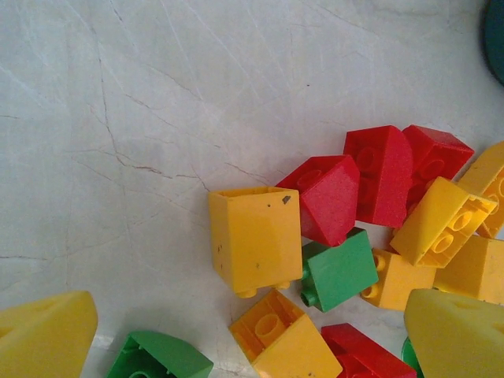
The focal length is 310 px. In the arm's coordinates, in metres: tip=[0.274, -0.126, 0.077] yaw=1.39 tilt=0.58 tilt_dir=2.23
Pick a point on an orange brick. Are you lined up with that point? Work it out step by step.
Orange brick: at (285, 341)
Where the gripper would land: (199, 259)
Gap right in the image ≈ 0.028 m
Gap up in the image ≈ -0.031 m
Image right, in the arm's axes = (cos(yaw), sin(yaw)) = (cos(1.39), sin(1.39)) = (0.180, 0.984)
Image up, in the arm's axes = (-sin(yaw), cos(yaw)) = (-0.984, 0.180)
Move = gap right × image right + gap up × image up = 0.028 × (0.180, 0.984) + (-0.031) × (-0.984, 0.180) = (0.036, 0.022) m
Goal = tip + move = (0.274, -0.126) + (0.036, 0.022) = (0.310, -0.104) m
Length of the move = √(0.036² + 0.022²) = 0.042 m
Lined up (within 0.02 m)? 0.042 ≥ 0.02, so no
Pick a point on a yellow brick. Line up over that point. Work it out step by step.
Yellow brick: at (253, 239)
Where the gripper would land: (199, 259)
Gap right in the image ≈ 0.014 m
Gap up in the image ≈ 0.015 m
Image right, in the arm's axes = (cos(yaw), sin(yaw)) = (cos(1.39), sin(1.39)) = (0.180, 0.984)
Image up, in the arm's axes = (-sin(yaw), cos(yaw)) = (-0.984, 0.180)
Move = gap right × image right + gap up × image up = 0.014 × (0.180, 0.984) + 0.015 × (-0.984, 0.180) = (-0.012, 0.016) m
Goal = tip + move = (0.274, -0.126) + (-0.012, 0.016) = (0.262, -0.110) m
Length of the move = √((-0.012)² + 0.016²) = 0.02000 m
Already lined up (within 0.02 m)? 0.02000 ≥ 0.02, so no
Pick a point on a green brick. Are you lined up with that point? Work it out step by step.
Green brick: at (158, 360)
Where the gripper would land: (199, 259)
Gap right in the image ≈ -0.023 m
Gap up in the image ≈ -0.033 m
Image right, in the arm's axes = (cos(yaw), sin(yaw)) = (cos(1.39), sin(1.39)) = (0.180, 0.984)
Image up, in the arm's axes = (-sin(yaw), cos(yaw)) = (-0.984, 0.180)
Move = gap right × image right + gap up × image up = -0.023 × (0.180, 0.984) + (-0.033) × (-0.984, 0.180) = (0.028, -0.029) m
Goal = tip + move = (0.274, -0.126) + (0.028, -0.029) = (0.302, -0.155) m
Length of the move = √(0.028² + (-0.029)²) = 0.040 m
Lined up (within 0.02 m)? 0.040 ≥ 0.02, so no
